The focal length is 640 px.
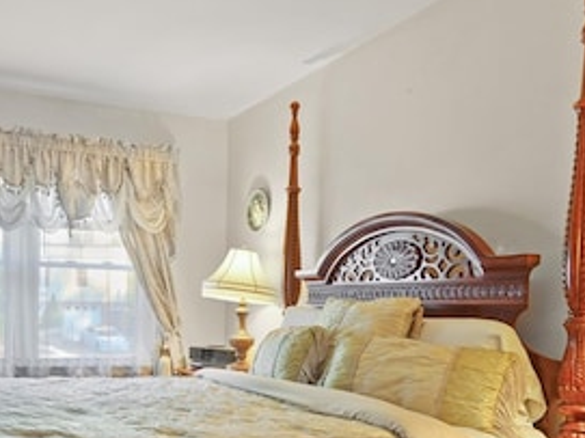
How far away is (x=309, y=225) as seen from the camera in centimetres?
400

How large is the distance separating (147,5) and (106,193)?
5.29 ft

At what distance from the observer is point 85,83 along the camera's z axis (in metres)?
4.07

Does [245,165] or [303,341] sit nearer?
[303,341]

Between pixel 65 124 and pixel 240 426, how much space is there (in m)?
3.11

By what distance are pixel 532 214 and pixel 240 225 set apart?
94.5 inches

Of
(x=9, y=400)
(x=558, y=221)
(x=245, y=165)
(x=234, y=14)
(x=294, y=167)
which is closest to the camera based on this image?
(x=9, y=400)

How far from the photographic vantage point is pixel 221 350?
4.18 meters

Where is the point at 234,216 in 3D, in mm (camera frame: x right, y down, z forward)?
(-459, -5, 4833)

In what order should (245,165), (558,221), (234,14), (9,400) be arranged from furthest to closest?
1. (245,165)
2. (234,14)
3. (558,221)
4. (9,400)

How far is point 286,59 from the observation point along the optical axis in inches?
153

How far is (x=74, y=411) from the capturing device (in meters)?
2.00

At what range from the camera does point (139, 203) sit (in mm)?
4458

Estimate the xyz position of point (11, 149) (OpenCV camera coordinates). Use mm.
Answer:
(-1849, -461, 4012)

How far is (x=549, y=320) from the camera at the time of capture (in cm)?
257

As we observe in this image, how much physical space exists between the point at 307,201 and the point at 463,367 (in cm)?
200

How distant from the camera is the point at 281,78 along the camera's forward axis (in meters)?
4.22

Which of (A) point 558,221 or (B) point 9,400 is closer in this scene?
(B) point 9,400

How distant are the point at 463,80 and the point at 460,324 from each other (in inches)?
44.7

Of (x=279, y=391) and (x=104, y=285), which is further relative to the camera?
(x=104, y=285)

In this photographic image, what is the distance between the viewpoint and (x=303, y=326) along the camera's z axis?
2.91 meters

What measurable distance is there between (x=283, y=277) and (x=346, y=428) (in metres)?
2.07

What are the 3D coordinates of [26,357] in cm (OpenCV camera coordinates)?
(-176, 91, 392)
